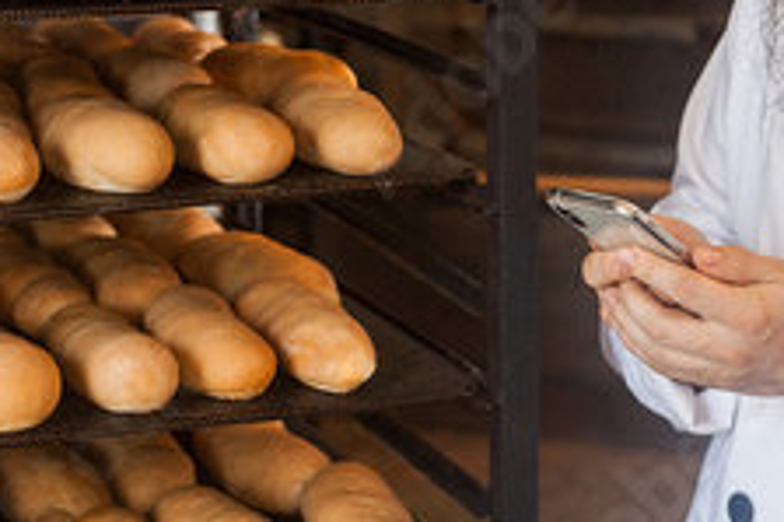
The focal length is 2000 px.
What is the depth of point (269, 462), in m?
1.785
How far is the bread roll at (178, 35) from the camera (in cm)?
197.9
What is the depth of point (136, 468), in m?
1.781
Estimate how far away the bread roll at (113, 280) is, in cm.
179.0
